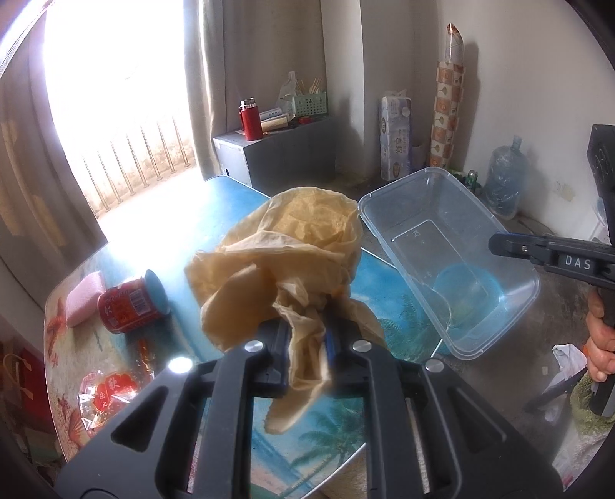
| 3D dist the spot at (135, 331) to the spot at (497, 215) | 65.3 in |
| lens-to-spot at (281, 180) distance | 45.1 in |
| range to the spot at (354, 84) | 42.0 in |
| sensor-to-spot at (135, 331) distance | 9.9 in |
